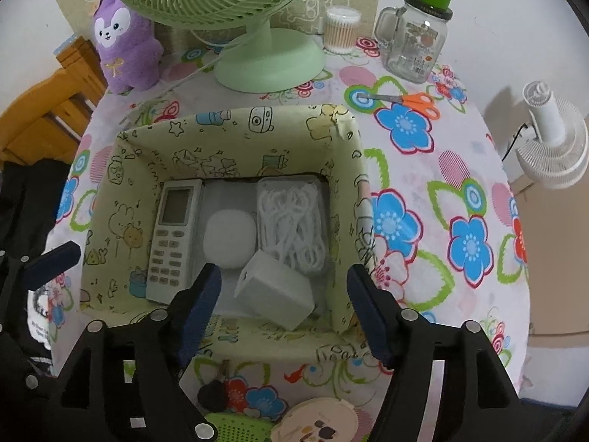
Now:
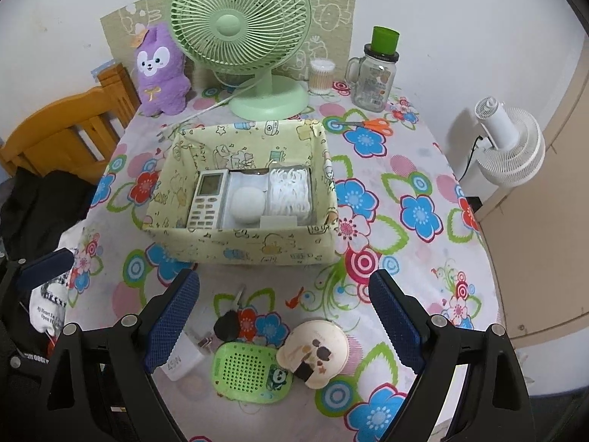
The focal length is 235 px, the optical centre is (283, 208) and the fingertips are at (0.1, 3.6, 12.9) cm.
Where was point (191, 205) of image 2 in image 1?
[151, 241]
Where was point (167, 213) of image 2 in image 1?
[111, 273]
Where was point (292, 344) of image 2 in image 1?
[290, 425]
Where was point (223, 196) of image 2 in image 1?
[193, 225]
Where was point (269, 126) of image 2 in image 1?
[257, 119]
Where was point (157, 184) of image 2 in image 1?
[88, 235]
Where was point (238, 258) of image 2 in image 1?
[216, 335]
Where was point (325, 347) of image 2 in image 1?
[329, 427]
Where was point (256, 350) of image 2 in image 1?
[247, 425]
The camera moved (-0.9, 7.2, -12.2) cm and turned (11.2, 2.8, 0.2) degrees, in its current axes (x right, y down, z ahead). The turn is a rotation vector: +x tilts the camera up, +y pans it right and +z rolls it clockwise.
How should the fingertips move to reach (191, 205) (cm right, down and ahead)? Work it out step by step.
In image 1: (151, 241)
Lens distortion: large, but it has little effect on this depth
With the camera's turn undone = (151, 241) rotated by (-11.2, -2.8, -0.2) degrees = (129, 292)
Disparity in y = 292 - 205 = 87 px
Pixels from centre = 292 - 208 = 84 px
Depth = (focal length * move down - pixels from centre * move ahead) / disparity = (235 * 7.2 - 84 * (-12.2)) / 87 = (1692 - (-1024.8)) / 87 = 2716.8 / 87 = 31.2 cm
Right of the camera ≈ -12.9 cm
Down from the camera ≈ -0.3 cm
Offset = (right, down, depth) - fingertips = (-12.9, -0.3, 31.2) - (0.1, 3.6, 12.9) = (-13.0, -3.9, 18.3) cm
Is that point where the fingertips would close? no
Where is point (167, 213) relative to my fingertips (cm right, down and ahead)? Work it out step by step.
In image 1: (111, 273)
Lens distortion: too large to triangulate
Depth ≈ 24.6 cm
Right of the camera ≈ -13.4 cm
Down from the camera ≈ 0.6 cm
Offset = (right, down, depth) - fingertips = (-13.4, 0.6, 24.6) - (0.1, 3.6, 12.9) = (-13.5, -3.0, 11.7) cm
Is that point where the fingertips would close? no
